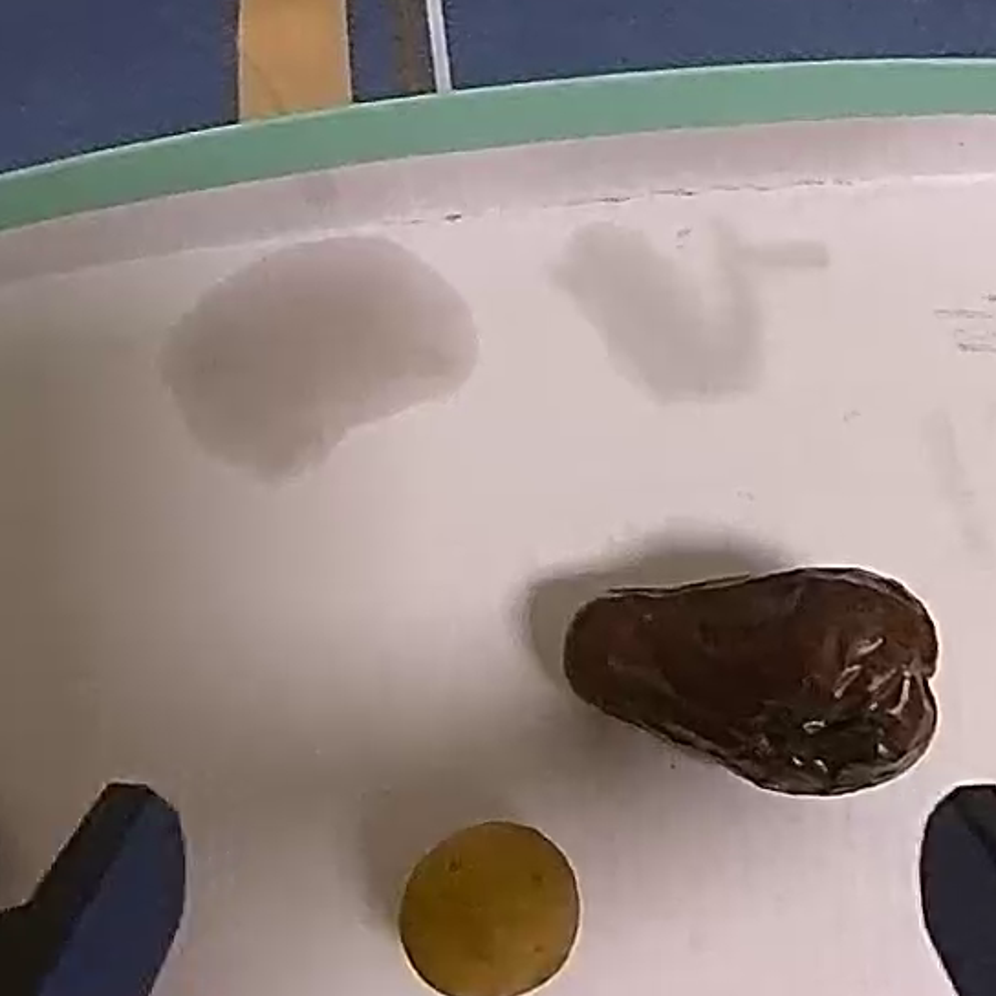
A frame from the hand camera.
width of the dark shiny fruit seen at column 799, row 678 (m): 0.029
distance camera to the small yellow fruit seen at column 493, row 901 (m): 0.146
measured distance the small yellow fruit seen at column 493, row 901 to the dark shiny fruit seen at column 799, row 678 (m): 0.051
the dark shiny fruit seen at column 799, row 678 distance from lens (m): 0.148
